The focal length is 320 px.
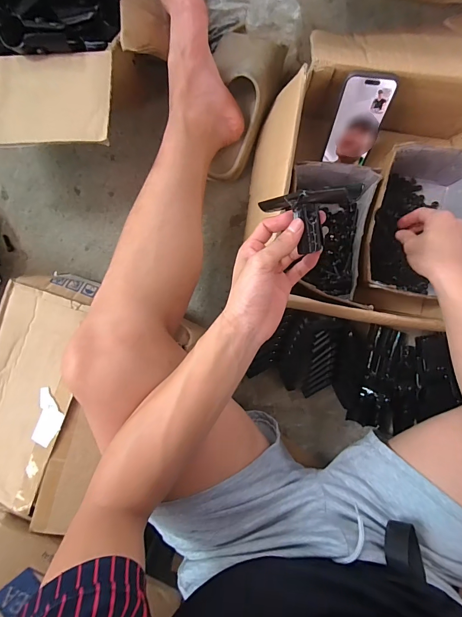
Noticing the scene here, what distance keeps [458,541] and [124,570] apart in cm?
40.5

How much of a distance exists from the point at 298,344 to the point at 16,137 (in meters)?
0.488

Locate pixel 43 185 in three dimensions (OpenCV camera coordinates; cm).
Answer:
(-33.1, -21.9, 57.5)

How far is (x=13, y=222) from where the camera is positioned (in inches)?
22.55

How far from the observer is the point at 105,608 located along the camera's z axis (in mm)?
236

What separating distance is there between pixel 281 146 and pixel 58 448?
1.724 feet

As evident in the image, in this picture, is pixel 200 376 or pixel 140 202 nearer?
pixel 200 376

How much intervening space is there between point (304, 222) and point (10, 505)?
56.1cm

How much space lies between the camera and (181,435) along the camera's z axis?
32.6 cm

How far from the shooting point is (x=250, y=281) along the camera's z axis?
31.8cm

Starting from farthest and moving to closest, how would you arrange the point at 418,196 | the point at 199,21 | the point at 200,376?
the point at 418,196 > the point at 199,21 > the point at 200,376

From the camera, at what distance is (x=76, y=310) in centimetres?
44.9

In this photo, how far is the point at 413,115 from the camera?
472mm

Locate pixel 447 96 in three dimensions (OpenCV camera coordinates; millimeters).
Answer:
(305, -298, 434)

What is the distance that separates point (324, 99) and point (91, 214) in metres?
0.423

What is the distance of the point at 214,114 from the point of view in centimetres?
46.0

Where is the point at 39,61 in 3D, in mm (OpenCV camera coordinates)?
(-249, -321, 418)

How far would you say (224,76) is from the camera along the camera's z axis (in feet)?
1.544

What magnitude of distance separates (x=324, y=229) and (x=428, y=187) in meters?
0.309

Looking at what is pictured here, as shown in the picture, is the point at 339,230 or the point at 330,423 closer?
the point at 339,230

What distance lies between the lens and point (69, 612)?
23.1 centimetres

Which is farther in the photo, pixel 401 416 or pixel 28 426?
pixel 401 416

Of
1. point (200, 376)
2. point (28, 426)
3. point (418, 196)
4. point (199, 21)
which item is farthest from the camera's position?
point (418, 196)
